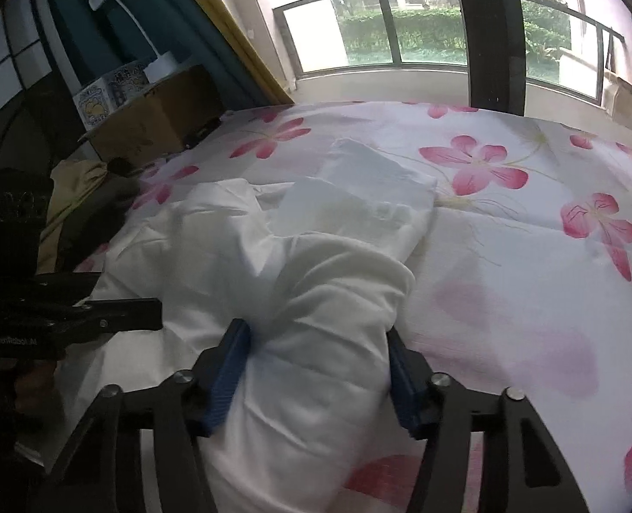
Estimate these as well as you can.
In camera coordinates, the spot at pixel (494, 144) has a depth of 20.3 centimeters.
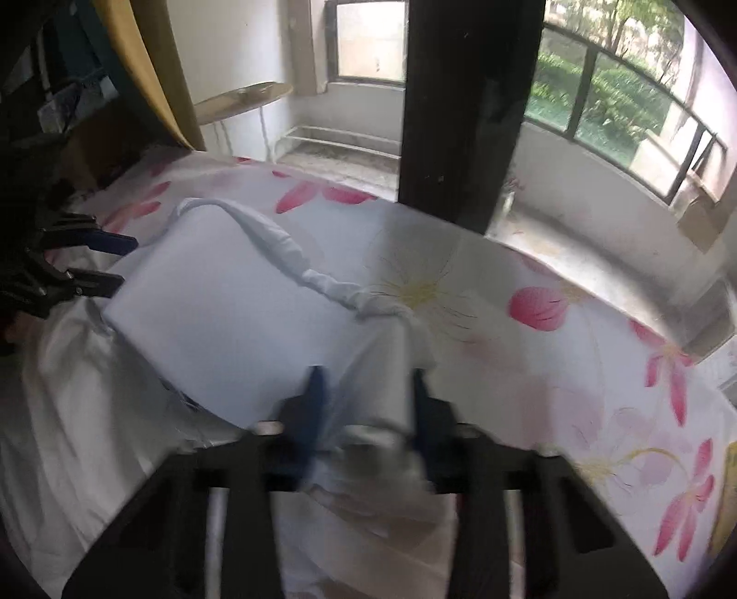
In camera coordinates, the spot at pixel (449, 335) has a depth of 14.5 centimeters.
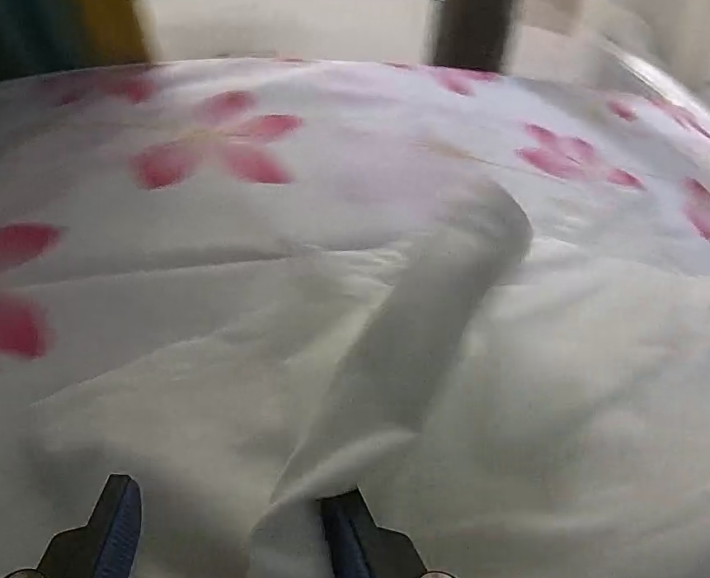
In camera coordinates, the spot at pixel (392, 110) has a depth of 31.5 centimeters.
